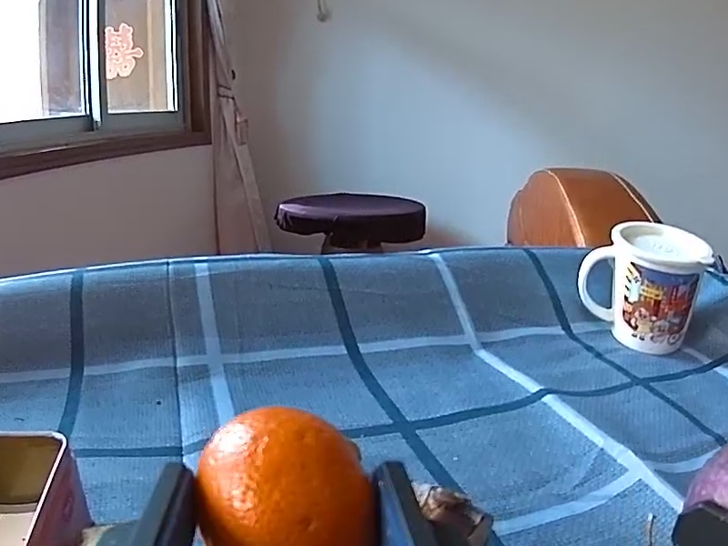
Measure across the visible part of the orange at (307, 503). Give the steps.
True size ≈ 3.6 cm
Edges: (203, 539), (370, 483)
Size in pixels = √((370 - 203)² + (539 - 483)²) = 176 px
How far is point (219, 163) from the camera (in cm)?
239.2
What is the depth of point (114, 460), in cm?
30.0
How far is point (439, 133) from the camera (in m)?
2.35
